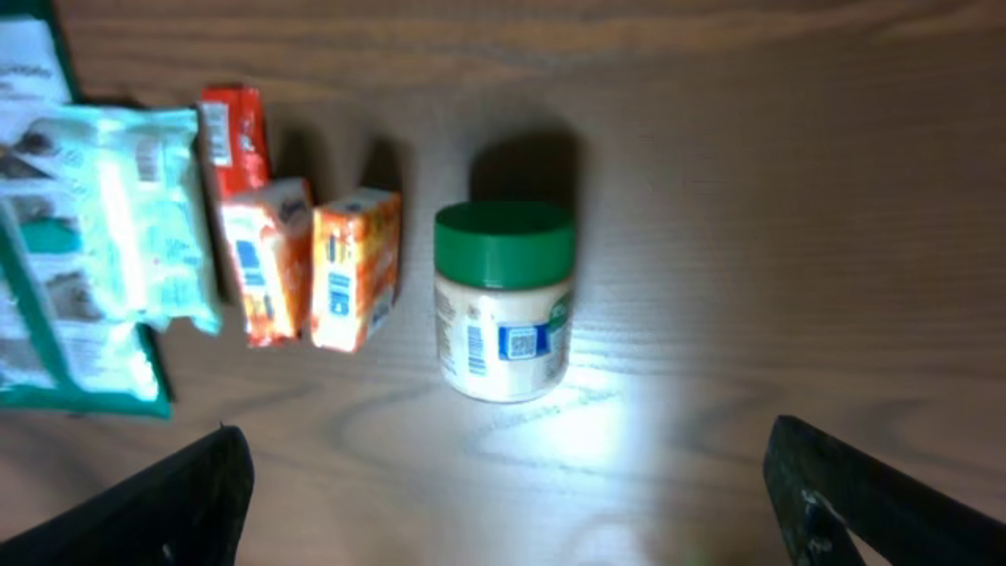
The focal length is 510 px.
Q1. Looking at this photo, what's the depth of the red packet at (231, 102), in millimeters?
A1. 272 millimetres

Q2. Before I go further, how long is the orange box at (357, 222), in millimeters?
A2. 82 millimetres

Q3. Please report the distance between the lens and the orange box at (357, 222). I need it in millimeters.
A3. 236 millimetres

